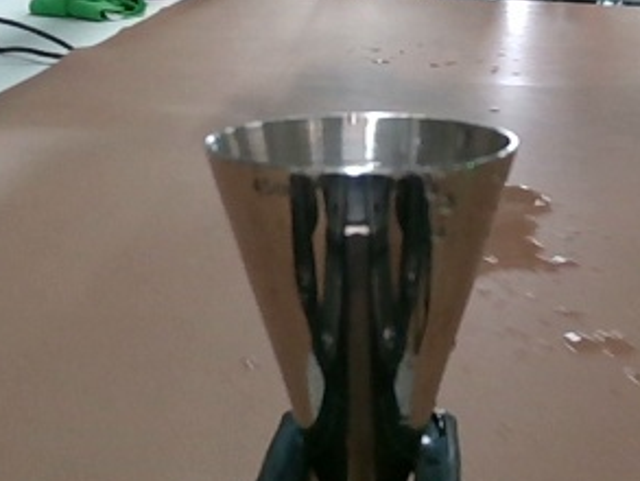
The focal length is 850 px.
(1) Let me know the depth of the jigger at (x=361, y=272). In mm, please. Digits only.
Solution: 114
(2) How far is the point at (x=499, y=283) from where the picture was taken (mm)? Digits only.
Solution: 469
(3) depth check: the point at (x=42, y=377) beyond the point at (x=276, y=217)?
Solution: yes
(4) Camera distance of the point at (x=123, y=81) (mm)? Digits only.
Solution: 892
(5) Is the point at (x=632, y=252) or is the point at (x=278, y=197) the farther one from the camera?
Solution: point at (x=632, y=252)
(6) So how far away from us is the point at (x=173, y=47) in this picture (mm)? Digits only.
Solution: 1063
